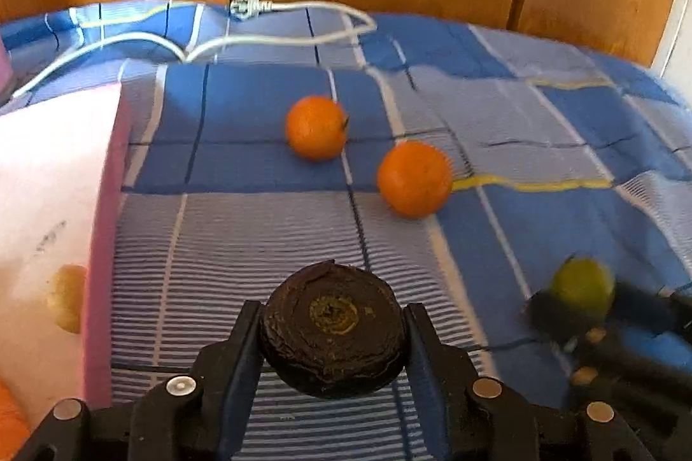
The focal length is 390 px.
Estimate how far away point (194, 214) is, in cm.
19.9
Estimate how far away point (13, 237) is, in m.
0.17
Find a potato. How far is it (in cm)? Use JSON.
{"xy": [65, 298], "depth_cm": 12.5}
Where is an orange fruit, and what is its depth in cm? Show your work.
Pixel: (415, 171)
Endpoints: (388, 152), (442, 205)
Apparent size = √((442 − 388)² + (205 − 152)²) = 76 px
Real size ≈ 3.9 cm
Distance = focal length × real size / apparent size = 390 × 3.9 / 76 = 20.0 cm
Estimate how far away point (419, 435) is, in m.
0.12
